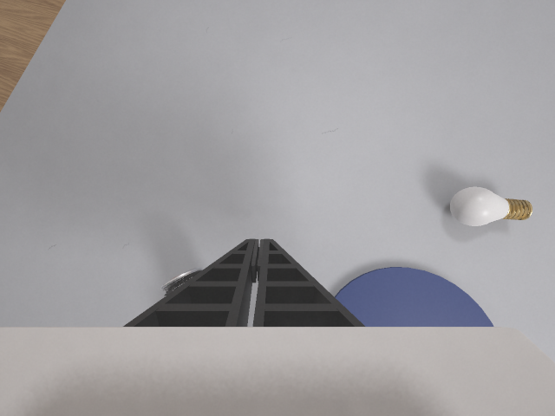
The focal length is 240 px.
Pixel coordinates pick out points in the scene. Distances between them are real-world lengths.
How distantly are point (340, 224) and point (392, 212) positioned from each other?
34 mm

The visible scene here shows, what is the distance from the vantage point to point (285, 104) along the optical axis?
182 mm

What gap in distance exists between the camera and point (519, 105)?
16.1 cm

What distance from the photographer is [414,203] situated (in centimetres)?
15.8

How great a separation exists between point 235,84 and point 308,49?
6.2cm

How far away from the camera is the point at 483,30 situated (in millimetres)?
174

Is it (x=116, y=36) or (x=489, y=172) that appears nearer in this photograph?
(x=489, y=172)

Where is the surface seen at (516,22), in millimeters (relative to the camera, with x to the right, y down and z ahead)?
(168, -131, 172)

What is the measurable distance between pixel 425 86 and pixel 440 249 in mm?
113

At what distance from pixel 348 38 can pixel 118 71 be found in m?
0.190

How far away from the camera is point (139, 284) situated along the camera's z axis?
0.558 ft

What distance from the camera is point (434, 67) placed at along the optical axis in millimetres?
173

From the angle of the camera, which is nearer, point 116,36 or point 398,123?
point 398,123

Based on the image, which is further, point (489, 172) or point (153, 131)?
point (153, 131)

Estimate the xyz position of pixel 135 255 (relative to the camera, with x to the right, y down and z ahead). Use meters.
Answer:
(-0.101, 0.034, 0.174)

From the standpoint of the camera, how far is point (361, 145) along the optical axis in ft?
0.555

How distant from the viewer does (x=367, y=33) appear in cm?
18.4
